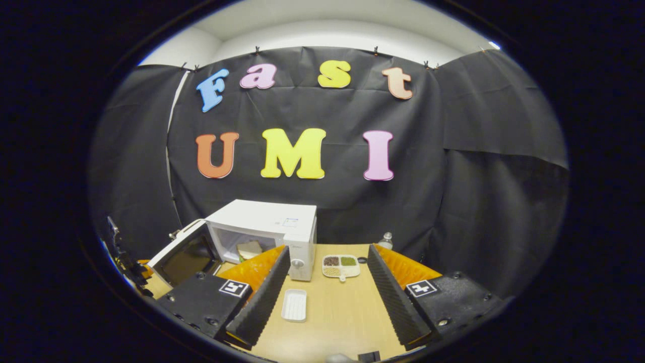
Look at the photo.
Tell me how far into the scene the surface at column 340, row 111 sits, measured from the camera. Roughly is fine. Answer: Close to 0.82 metres.
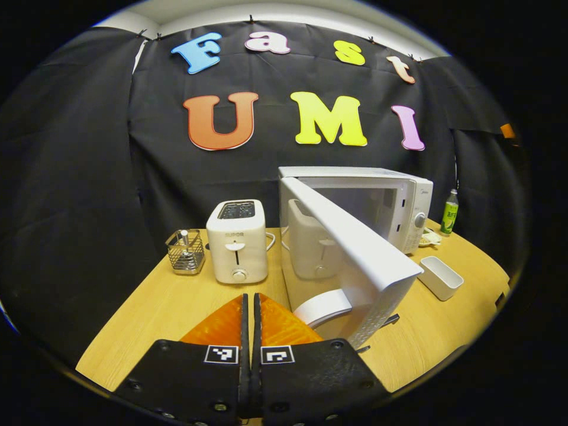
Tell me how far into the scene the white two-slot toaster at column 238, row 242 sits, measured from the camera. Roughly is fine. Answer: Close to 0.33 metres.
